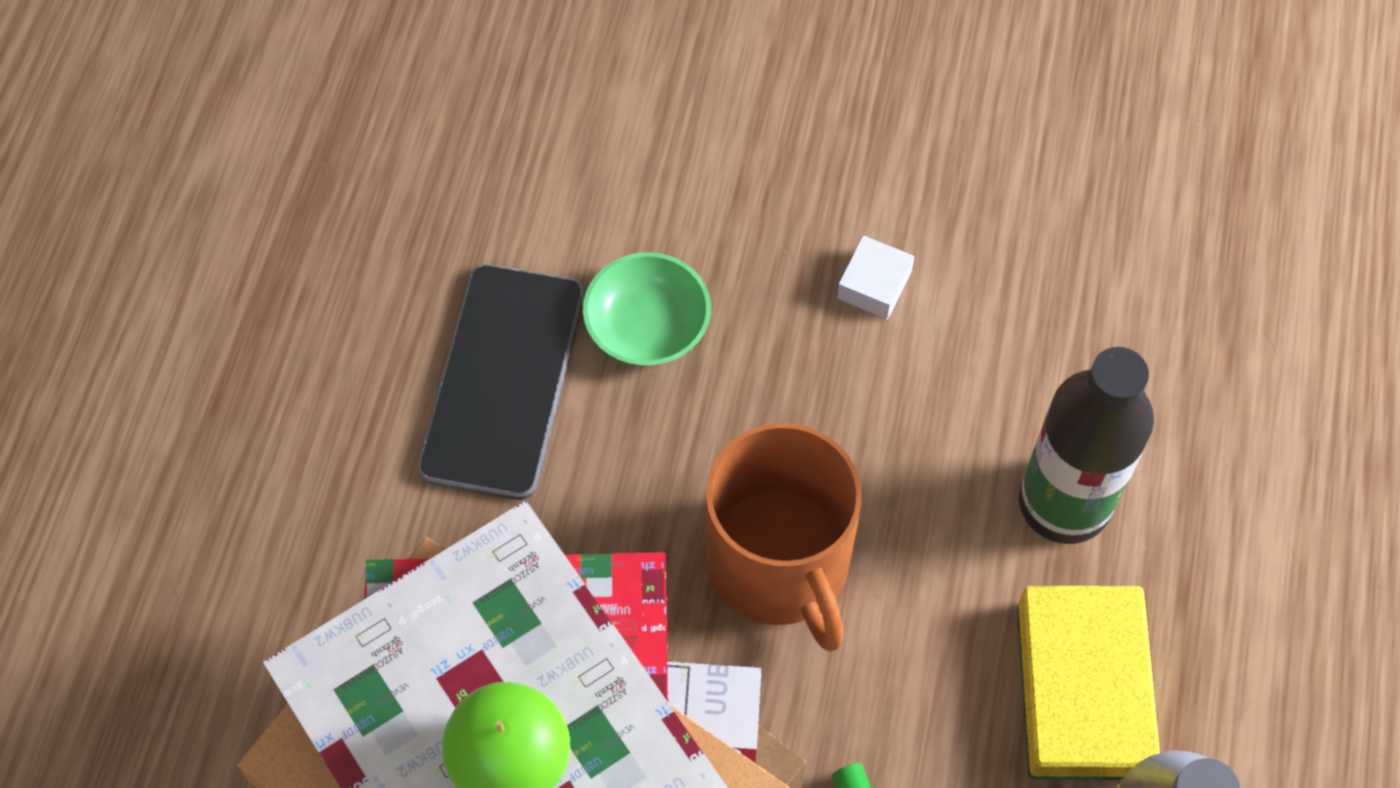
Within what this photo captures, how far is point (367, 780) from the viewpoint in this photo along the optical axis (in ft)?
3.26

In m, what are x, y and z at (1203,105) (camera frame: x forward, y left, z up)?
(1.344, -0.336, 0.193)

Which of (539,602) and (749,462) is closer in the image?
(539,602)

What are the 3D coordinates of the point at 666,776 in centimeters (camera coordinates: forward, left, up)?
(99.6, 1.7, -18.9)

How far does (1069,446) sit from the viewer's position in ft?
3.61

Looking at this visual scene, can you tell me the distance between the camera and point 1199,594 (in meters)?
1.19

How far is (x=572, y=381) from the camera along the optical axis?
1.25 metres

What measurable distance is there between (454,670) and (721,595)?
0.709 feet

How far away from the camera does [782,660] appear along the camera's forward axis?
1.17 meters

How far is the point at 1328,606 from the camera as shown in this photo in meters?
1.19

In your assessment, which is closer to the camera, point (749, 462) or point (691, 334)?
point (749, 462)

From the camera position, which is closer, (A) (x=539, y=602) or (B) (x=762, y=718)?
(A) (x=539, y=602)

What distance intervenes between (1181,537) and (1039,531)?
8.6cm

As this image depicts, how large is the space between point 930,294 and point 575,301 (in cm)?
22.5

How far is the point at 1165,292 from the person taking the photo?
128.2cm

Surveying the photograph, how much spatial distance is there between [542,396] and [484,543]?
0.20 metres

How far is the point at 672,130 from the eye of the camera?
1.33m
